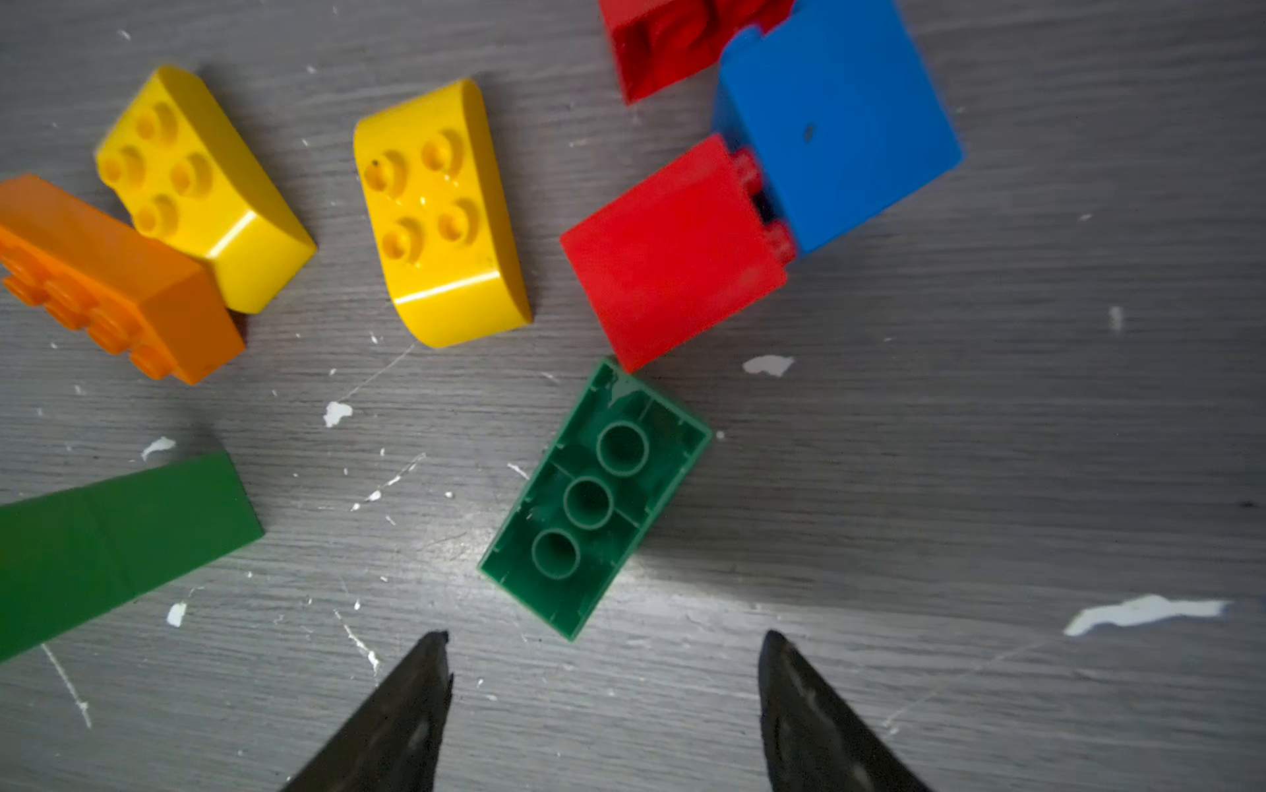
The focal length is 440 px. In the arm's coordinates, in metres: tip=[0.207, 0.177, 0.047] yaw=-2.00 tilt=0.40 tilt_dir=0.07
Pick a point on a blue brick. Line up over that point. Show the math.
Blue brick: at (828, 100)
Where the gripper would land: (640, 562)
Error right in the picture ≈ 0.039 m
Error up in the picture ≈ 0.105 m
Picture right, in the arm's axes = (cos(yaw), sin(yaw)) = (cos(-2.00), sin(-2.00)) = (-0.416, -0.909)
Picture up, in the arm's axes = (-sin(yaw), cos(yaw)) = (0.909, -0.416)
Move = error right × picture right + error up × picture up = 0.039 × (-0.416, -0.909) + 0.105 × (0.909, -0.416) = (0.079, -0.079) m
Goal = tip + move = (0.207, 0.177) + (0.079, -0.079) = (0.286, 0.098) m
Distance to move = √(0.079² + (-0.079)²) = 0.112 m
Lined up before moving (within 0.02 m)? 0.112 ≥ 0.02, so no
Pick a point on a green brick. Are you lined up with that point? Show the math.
Green brick: at (630, 441)
Where the gripper would land: (640, 562)
Error right in the picture ≈ 0.000 m
Error up in the picture ≈ 0.039 m
Picture right, in the arm's axes = (cos(yaw), sin(yaw)) = (cos(-2.00), sin(-2.00)) = (-0.416, -0.909)
Picture up, in the arm's axes = (-sin(yaw), cos(yaw)) = (0.909, -0.416)
Move = error right × picture right + error up × picture up = 0.000 × (-0.416, -0.909) + 0.039 × (0.909, -0.416) = (0.035, -0.016) m
Goal = tip + move = (0.207, 0.177) + (0.035, -0.016) = (0.242, 0.161) m
Distance to move = √(0.035² + (-0.016)²) = 0.038 m
Lined up (within 0.02 m)? 0.038 ≥ 0.02, so no
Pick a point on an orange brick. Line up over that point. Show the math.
Orange brick: at (107, 278)
Where the gripper would land: (640, 562)
Error right in the picture ≈ -0.138 m
Error up in the picture ≈ 0.078 m
Picture right, in the arm's axes = (cos(yaw), sin(yaw)) = (cos(-2.00), sin(-2.00)) = (-0.416, -0.909)
Picture up, in the arm's axes = (-sin(yaw), cos(yaw)) = (0.909, -0.416)
Move = error right × picture right + error up × picture up = -0.138 × (-0.416, -0.909) + 0.078 × (0.909, -0.416) = (0.128, 0.093) m
Goal = tip + move = (0.207, 0.177) + (0.128, 0.093) = (0.335, 0.270) m
Distance to move = √(0.128² + 0.093²) = 0.158 m
Lined up before moving (within 0.02 m)? 0.158 ≥ 0.02, so no
